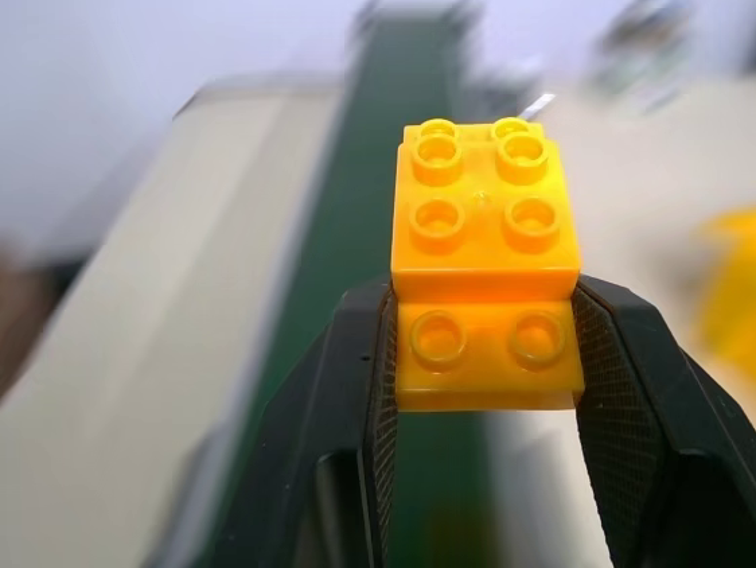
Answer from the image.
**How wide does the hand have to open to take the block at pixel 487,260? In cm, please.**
3.2 cm

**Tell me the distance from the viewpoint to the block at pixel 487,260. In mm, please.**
92 mm

